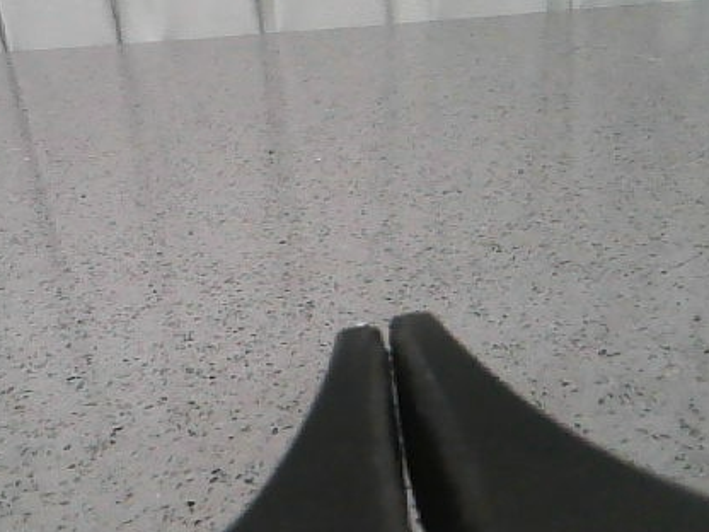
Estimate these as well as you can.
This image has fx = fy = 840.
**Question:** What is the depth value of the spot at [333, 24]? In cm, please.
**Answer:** Depth: 72.4 centimeters.

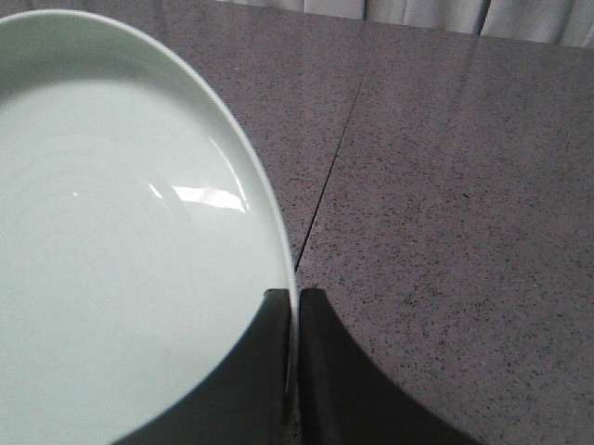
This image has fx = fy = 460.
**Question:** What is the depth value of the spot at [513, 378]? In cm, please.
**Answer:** Depth: 29.2 centimeters.

